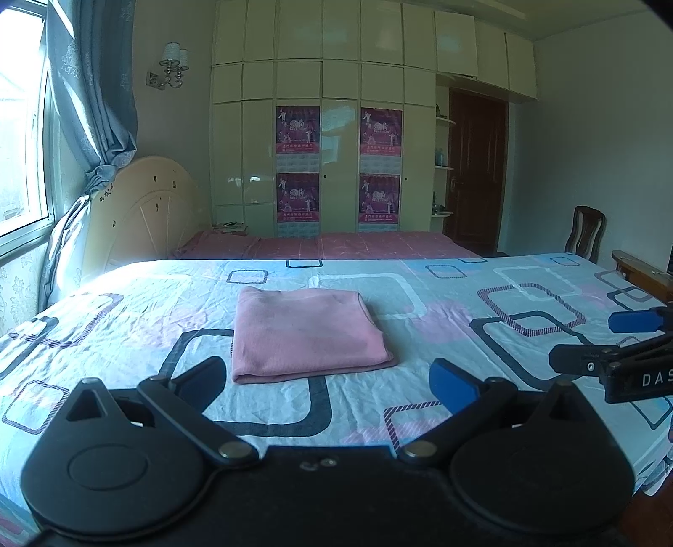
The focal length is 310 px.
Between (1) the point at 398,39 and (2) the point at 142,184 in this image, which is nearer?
(2) the point at 142,184

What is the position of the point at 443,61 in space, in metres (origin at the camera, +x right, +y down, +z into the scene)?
(1.109, -2.190, 2.335)

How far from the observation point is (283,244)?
221.9 centimetres

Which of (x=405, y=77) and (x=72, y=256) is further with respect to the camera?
(x=405, y=77)

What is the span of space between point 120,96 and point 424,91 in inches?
102.04

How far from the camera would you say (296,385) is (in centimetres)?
42.9

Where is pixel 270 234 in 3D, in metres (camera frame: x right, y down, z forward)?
(-0.555, -0.483, 2.892)

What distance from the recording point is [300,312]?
0.578 metres

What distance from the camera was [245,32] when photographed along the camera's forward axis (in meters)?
2.093

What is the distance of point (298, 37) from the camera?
2175 millimetres

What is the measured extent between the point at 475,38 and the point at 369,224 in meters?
2.368

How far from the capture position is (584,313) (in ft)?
1.994

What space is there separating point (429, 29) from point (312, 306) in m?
3.162

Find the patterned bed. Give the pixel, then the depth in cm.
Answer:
(441, 328), 59.1 cm

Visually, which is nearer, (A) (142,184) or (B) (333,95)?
(A) (142,184)

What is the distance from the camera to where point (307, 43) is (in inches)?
87.03

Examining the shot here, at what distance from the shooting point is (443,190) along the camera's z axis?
3289 mm

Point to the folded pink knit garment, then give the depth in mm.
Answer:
(304,334), 505 mm

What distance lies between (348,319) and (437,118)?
9.405 ft
